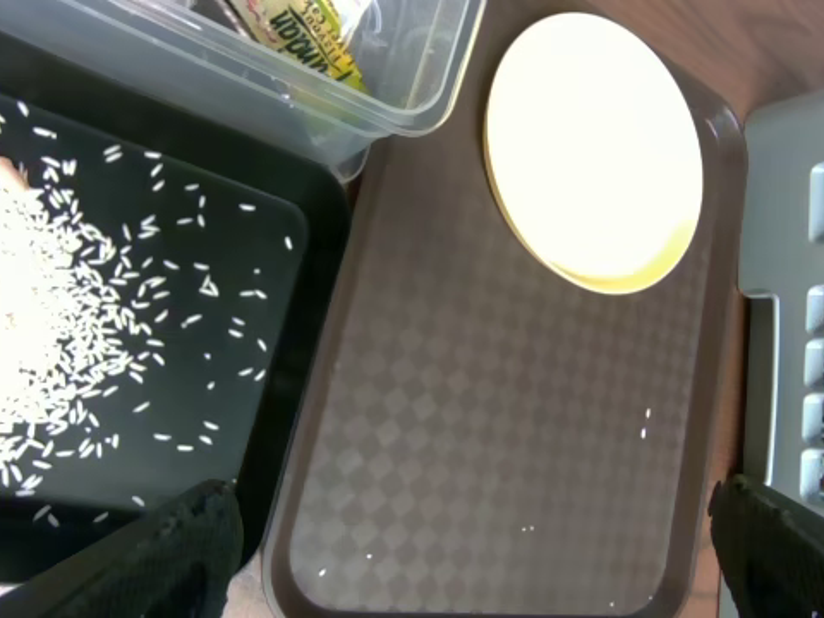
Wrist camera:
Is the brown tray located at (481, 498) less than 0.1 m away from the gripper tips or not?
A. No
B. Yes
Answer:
A
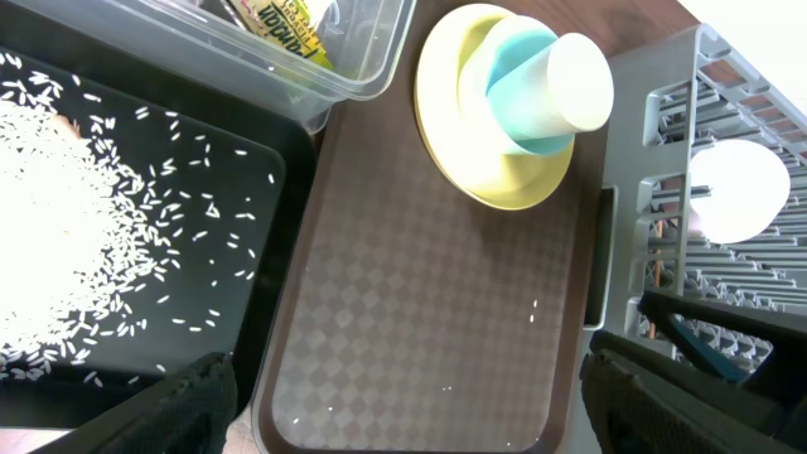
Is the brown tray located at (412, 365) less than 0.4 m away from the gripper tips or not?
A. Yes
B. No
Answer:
A
